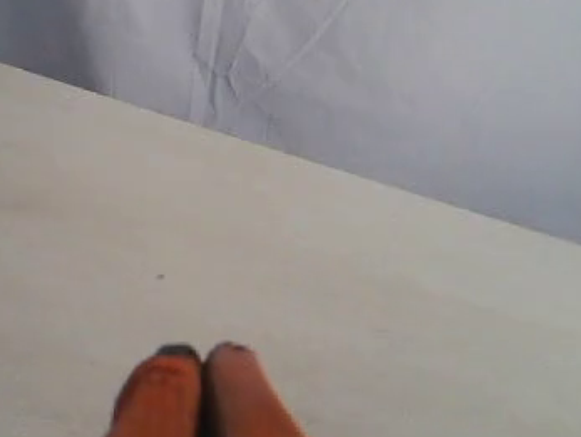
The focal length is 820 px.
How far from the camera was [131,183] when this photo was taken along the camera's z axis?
1.834 ft

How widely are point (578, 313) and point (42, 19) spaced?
52.8 cm

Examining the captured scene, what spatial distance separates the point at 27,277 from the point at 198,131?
0.267m

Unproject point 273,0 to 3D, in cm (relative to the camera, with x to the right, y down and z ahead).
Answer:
(-1.5, -20.3, 76.3)

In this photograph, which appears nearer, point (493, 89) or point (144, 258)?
point (144, 258)

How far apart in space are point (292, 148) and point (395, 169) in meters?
0.109

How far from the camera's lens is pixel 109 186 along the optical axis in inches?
21.45

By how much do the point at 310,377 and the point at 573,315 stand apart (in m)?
0.278

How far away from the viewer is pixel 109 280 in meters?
0.461

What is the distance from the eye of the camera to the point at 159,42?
77.3 cm

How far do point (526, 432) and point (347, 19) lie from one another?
420 mm

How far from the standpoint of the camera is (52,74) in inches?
30.89

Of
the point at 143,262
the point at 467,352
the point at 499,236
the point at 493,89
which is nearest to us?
the point at 143,262

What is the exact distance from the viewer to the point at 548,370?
57.5 cm

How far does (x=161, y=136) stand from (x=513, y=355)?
11.70 inches

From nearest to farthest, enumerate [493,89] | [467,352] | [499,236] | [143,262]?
[143,262] → [467,352] → [499,236] → [493,89]

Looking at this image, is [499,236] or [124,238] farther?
[499,236]

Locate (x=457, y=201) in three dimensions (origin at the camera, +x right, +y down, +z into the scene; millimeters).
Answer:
(172, -18, 884)

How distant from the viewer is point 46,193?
0.506 meters

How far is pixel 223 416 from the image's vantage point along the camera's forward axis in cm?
9.5

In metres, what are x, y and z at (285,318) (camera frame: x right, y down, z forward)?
(-0.003, 0.060, 0.502)

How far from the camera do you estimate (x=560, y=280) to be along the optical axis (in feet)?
2.304

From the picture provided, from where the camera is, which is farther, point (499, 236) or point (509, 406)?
point (499, 236)
